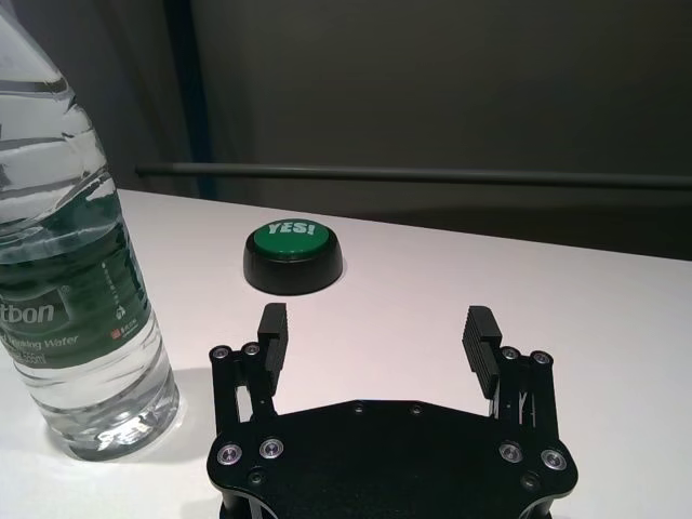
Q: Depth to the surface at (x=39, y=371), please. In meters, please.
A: 0.182m
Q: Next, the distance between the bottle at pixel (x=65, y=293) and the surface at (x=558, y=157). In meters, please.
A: 0.909m
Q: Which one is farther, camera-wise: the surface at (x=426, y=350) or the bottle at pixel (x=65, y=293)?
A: the surface at (x=426, y=350)
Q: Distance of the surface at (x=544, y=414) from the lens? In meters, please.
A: 0.126m
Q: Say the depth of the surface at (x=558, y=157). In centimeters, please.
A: 86.3cm
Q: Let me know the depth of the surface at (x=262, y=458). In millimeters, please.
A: 100mm
